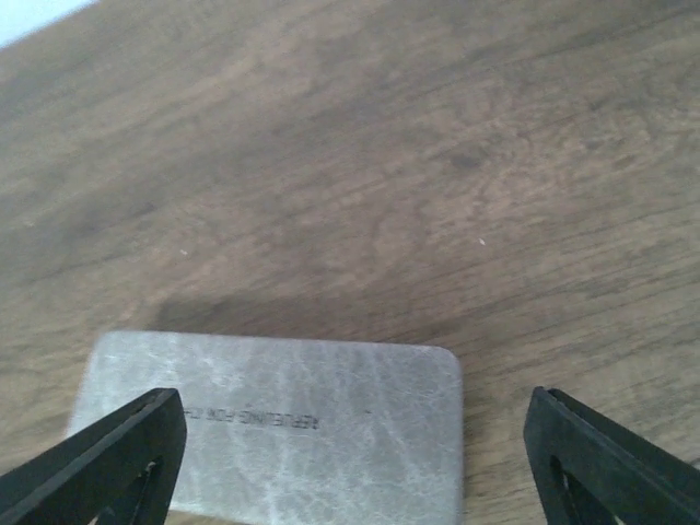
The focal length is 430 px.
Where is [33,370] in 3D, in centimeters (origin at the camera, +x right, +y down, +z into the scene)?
(-17.6, 6.0, 23.6)

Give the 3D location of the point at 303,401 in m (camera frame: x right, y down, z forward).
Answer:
(-0.016, 0.051, 0.156)

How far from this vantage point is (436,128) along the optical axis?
0.229m

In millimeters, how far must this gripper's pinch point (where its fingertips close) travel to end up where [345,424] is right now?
59

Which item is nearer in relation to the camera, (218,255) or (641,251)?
(641,251)

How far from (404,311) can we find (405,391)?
0.052 m

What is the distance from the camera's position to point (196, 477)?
15.6cm

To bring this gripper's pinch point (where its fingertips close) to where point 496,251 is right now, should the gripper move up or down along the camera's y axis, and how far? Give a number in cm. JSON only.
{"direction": "up", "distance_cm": 4.0}

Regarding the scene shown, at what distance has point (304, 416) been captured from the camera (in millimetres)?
154

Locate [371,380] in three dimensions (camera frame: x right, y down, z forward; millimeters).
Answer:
(8, 42, 153)

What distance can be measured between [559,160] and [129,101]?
0.939ft

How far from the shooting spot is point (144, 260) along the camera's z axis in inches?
9.67

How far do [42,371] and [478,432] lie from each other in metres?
0.231

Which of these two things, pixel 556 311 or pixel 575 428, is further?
pixel 556 311

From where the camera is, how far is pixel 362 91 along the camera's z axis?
25.3cm

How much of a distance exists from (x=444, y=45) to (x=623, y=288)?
0.552 feet

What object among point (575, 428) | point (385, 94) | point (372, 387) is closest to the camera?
point (575, 428)

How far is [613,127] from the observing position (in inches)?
8.04

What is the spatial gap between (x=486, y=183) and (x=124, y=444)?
0.187 meters

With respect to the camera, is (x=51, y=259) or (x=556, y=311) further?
(x=51, y=259)

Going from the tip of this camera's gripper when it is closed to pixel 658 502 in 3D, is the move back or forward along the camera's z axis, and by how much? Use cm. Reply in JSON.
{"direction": "back", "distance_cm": 3.6}

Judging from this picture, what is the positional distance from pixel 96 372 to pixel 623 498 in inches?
7.58

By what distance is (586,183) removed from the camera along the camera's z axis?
19.7 cm

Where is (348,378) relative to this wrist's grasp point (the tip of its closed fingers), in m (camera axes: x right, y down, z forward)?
(-0.001, 0.008, 0.060)

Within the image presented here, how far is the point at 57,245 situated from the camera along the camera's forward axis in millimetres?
268

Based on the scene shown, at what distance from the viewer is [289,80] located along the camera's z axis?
0.891ft

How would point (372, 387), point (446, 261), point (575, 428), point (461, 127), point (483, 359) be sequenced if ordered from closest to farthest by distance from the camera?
point (575, 428)
point (372, 387)
point (483, 359)
point (446, 261)
point (461, 127)
